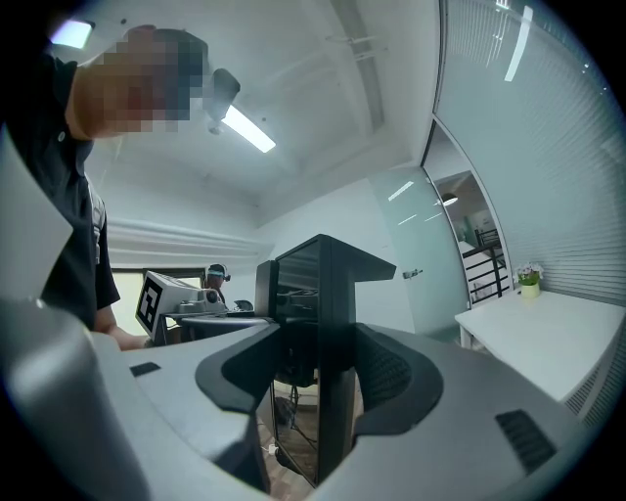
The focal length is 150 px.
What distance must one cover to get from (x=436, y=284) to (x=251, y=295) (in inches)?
118.76

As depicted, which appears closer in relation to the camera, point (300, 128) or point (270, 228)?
point (300, 128)

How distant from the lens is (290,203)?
2.750m

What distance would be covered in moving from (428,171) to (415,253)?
4.260 ft

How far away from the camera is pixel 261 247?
106.69 inches

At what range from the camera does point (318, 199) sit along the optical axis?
2.445 meters

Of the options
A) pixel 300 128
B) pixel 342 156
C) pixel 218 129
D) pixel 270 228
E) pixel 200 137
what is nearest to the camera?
pixel 218 129

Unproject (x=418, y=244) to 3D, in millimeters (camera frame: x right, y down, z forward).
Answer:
(1296, -65, 1620)

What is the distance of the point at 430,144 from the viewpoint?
4.092 ft

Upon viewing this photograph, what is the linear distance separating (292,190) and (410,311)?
278.9 centimetres

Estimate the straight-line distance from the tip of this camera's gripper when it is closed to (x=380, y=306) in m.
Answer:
1.873

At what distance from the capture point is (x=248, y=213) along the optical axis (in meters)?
2.965

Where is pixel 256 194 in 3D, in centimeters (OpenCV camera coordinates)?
(-130.1, -125.3, 311.6)

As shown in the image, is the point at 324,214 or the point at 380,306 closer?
the point at 380,306

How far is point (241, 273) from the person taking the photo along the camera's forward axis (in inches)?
104.00

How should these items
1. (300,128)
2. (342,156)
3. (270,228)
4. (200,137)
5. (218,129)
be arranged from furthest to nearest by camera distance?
(270,228), (342,156), (300,128), (200,137), (218,129)

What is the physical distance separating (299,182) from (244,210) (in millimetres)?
1296

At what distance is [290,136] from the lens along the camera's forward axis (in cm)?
207.1

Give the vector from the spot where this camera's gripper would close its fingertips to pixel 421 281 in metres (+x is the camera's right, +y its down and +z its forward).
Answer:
(1.315, 0.338, 1.451)

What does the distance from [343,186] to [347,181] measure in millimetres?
113

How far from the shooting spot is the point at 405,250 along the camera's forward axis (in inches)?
65.25

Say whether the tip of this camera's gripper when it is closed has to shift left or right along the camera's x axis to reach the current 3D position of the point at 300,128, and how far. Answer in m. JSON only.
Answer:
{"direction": "left", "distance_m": 0.206}

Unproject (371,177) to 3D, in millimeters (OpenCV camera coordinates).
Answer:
(794, -999, 1862)

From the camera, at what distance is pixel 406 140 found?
5.552 feet

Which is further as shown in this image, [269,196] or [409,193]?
[269,196]

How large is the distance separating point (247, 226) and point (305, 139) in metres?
1.992

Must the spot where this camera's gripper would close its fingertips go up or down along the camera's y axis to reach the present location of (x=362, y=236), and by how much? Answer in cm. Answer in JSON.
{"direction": "up", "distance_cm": 23.6}
